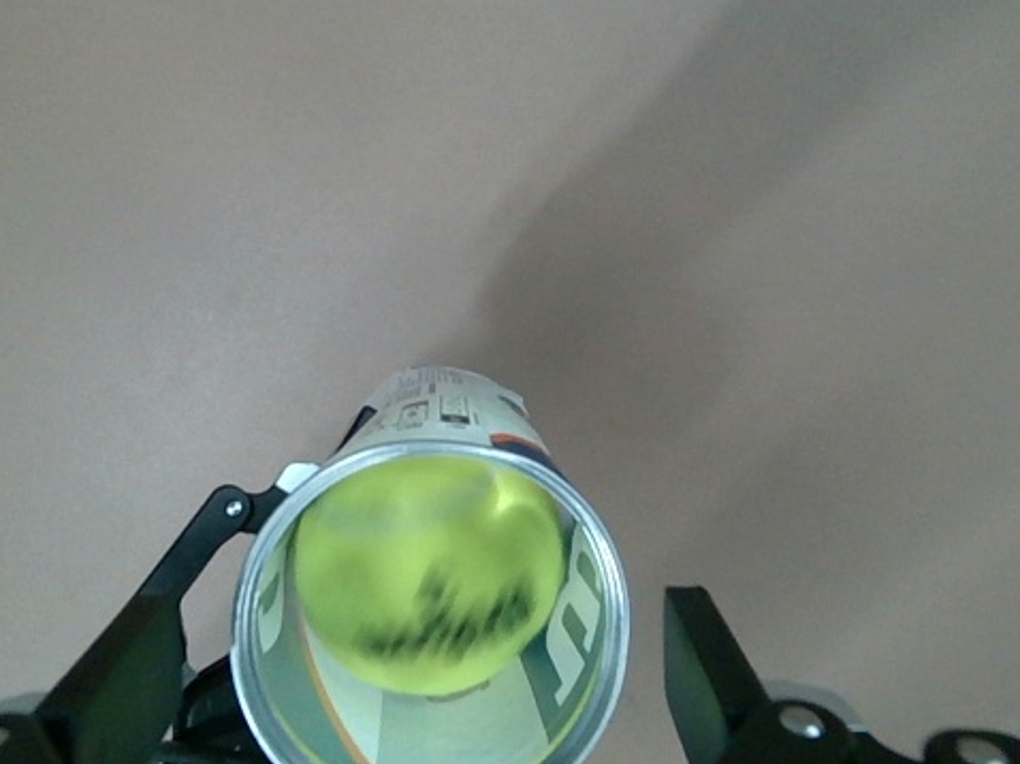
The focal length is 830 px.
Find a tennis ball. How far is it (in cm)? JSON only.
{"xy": [425, 558], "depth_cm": 20.8}
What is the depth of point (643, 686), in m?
0.51
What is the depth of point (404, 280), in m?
0.44
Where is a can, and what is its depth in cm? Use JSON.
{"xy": [359, 743], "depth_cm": 19.4}
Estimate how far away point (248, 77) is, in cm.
41.6
